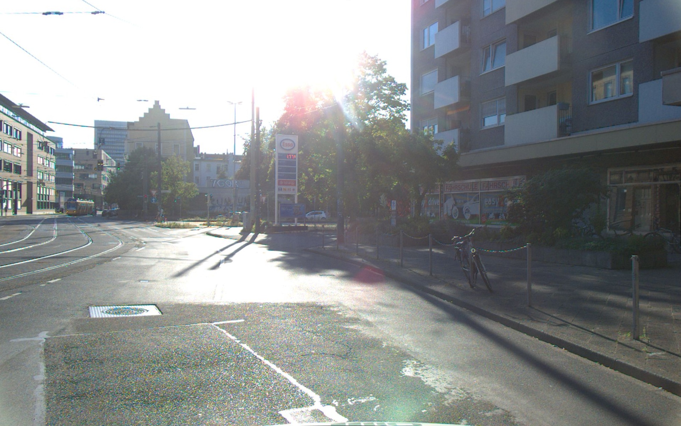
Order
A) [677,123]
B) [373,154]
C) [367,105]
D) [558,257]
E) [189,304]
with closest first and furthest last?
[189,304] → [558,257] → [677,123] → [373,154] → [367,105]

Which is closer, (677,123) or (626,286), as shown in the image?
(626,286)

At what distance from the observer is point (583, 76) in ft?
76.9

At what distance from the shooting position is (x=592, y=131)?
2280cm

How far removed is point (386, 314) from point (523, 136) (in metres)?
19.1

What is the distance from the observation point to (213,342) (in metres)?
6.73

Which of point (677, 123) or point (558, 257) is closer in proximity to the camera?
point (558, 257)

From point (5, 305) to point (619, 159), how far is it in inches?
806

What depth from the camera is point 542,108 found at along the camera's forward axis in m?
27.7

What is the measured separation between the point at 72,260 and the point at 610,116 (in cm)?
1967

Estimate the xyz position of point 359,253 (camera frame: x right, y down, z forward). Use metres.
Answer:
(0.48, 1.50, 20.71)

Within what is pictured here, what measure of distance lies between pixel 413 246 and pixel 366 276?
32.8 feet

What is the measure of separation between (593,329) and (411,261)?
10196mm

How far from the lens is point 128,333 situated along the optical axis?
6.96 m

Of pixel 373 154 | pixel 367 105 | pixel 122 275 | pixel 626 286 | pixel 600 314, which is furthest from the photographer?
pixel 367 105

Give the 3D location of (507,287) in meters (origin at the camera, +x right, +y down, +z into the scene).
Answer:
(3.22, 1.47, 11.42)

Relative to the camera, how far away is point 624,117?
21.5 m

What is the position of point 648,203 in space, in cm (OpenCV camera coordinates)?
(1252, -25, 2375)

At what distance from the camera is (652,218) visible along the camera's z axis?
23280 millimetres

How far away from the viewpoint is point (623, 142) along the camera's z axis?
19.7m

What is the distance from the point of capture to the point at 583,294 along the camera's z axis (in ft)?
33.3

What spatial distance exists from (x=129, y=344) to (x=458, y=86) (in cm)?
2697

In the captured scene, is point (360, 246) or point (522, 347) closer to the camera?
point (522, 347)
